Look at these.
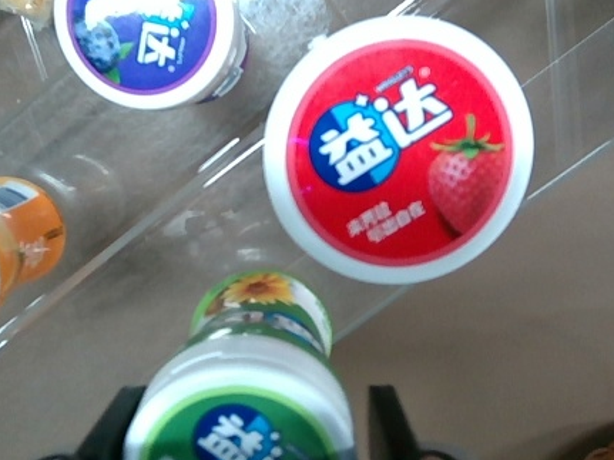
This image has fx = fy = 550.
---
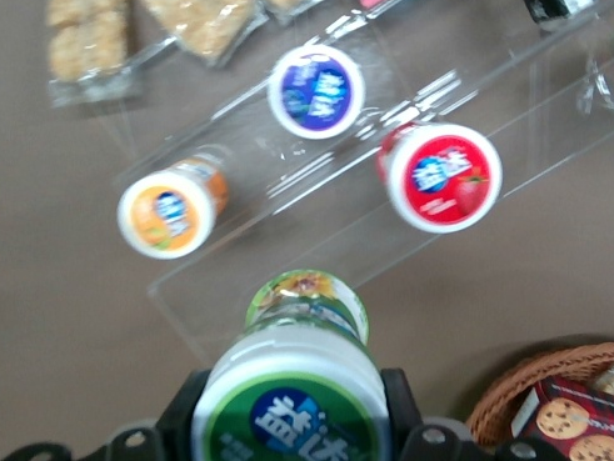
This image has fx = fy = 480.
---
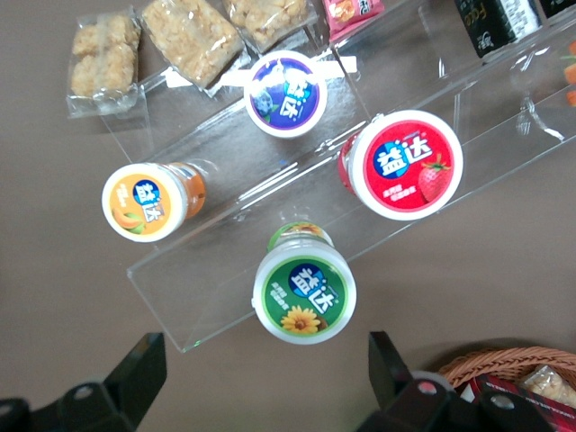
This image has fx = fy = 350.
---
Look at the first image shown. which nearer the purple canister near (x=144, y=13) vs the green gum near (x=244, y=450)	The green gum.
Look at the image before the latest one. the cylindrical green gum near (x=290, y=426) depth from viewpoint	122 mm.
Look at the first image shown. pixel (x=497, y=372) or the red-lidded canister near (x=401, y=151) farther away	Pixel (x=497, y=372).
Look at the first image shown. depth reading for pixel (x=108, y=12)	161 mm.
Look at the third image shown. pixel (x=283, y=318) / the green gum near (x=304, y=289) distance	19 mm.
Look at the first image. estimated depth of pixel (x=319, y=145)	109 mm.
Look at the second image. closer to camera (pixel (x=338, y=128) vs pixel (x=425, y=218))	Pixel (x=425, y=218).
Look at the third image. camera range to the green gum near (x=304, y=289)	180 mm.
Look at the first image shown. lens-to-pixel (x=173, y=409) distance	120 mm.
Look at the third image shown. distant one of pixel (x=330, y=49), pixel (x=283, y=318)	Pixel (x=330, y=49).
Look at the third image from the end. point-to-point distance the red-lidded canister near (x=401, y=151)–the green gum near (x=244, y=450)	73 mm.
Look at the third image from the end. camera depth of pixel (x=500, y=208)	111 mm.
